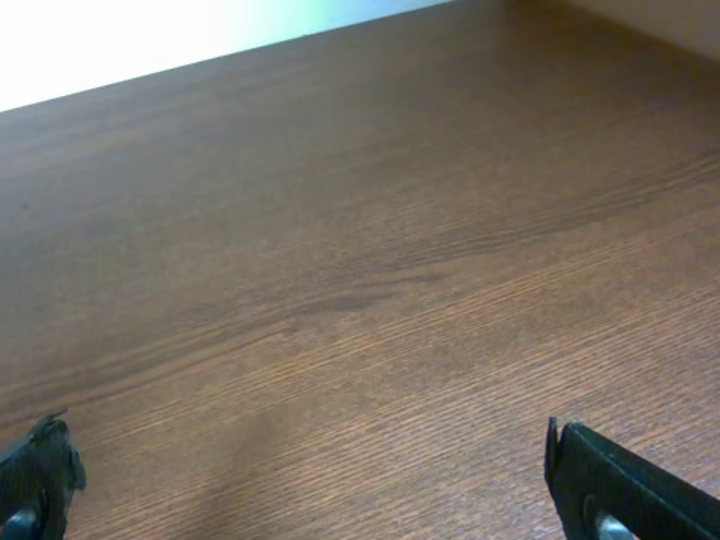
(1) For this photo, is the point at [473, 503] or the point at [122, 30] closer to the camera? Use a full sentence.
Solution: In the comparison between the point at [473, 503] and the point at [122, 30], the closer to the camera is the point at [473, 503].
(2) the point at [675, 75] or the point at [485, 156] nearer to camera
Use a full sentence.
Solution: Depth-wise, of the point at [675, 75] and the point at [485, 156], the nearer is the point at [485, 156].
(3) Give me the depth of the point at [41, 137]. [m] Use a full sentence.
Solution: The point at [41, 137] is at a depth of 0.450 m.
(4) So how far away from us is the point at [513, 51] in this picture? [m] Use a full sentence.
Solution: The depth of the point at [513, 51] is 0.535 m.
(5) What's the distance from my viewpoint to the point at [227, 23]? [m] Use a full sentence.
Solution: From the lens, the point at [227, 23] is about 0.549 m away.
